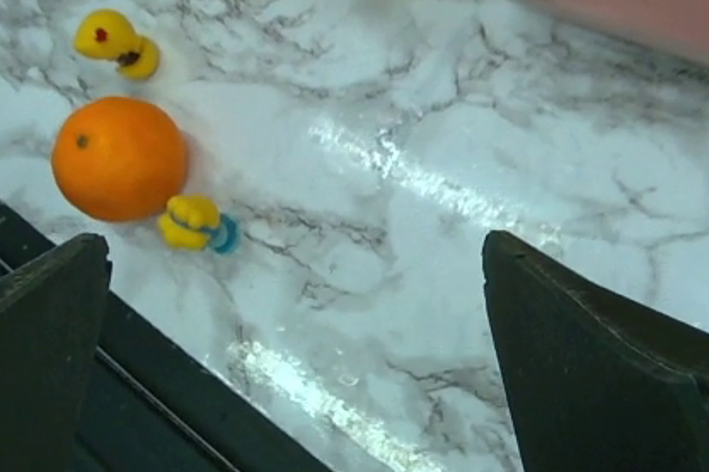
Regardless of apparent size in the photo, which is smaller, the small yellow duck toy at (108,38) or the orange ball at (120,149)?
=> small yellow duck toy
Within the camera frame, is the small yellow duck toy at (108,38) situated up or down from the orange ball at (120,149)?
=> up
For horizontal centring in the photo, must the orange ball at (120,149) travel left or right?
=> right
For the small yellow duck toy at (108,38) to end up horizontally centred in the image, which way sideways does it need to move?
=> right
